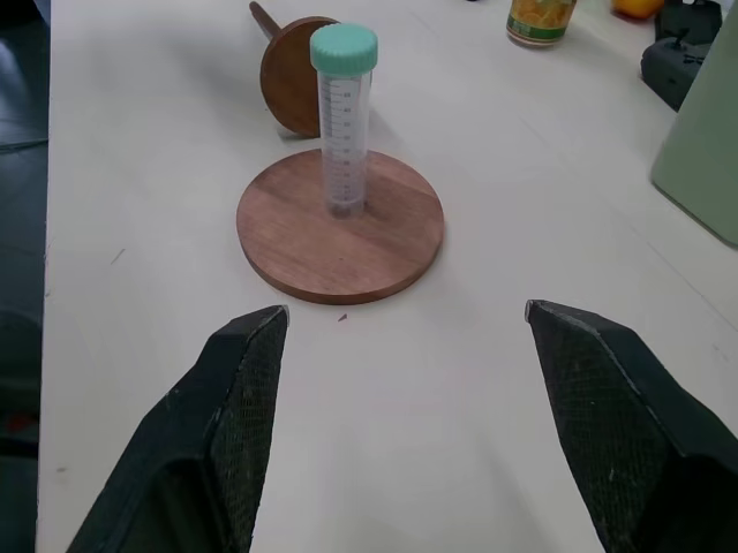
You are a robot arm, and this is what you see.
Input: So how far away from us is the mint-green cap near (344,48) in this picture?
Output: 21.6 cm
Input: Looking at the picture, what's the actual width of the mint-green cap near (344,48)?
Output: 3.3 cm
